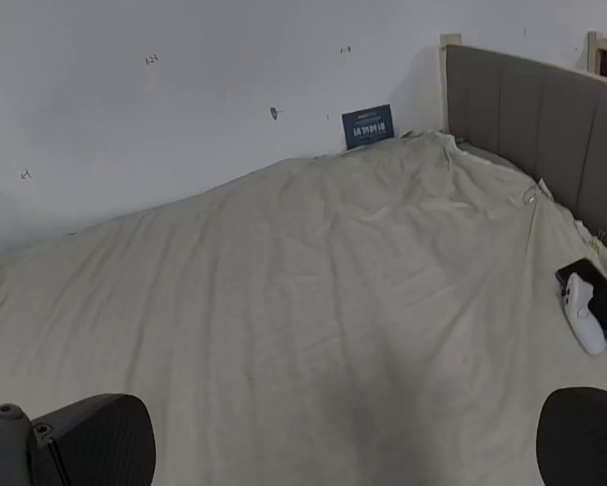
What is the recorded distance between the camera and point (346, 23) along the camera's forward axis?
954mm

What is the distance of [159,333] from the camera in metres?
0.633

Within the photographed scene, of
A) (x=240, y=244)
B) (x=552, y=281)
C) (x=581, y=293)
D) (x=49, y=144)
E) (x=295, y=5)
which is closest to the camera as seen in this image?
(x=581, y=293)

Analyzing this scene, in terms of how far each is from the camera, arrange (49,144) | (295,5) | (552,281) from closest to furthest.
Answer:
(552,281), (295,5), (49,144)

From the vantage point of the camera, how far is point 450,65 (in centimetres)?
94.3

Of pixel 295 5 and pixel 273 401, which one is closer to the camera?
pixel 273 401

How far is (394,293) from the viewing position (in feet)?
1.922

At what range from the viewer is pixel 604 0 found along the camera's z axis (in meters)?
0.888

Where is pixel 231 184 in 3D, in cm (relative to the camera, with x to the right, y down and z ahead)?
(-23.5, -18.7, 112.0)

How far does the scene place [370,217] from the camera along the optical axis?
2.552ft

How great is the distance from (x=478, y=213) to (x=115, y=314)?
817mm

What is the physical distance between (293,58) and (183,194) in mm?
599

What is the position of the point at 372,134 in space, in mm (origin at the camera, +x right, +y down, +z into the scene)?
(240, -382, 1183)

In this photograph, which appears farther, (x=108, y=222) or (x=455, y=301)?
(x=108, y=222)

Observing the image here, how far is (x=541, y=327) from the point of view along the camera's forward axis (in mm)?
444

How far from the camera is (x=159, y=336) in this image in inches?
24.74

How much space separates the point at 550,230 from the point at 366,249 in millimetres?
374

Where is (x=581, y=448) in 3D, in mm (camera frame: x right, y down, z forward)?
(64, 51, 56)

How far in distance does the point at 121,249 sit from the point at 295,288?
23.23 inches

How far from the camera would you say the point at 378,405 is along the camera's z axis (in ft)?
1.445

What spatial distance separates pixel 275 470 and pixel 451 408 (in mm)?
244

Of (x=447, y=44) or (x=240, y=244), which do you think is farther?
(x=447, y=44)
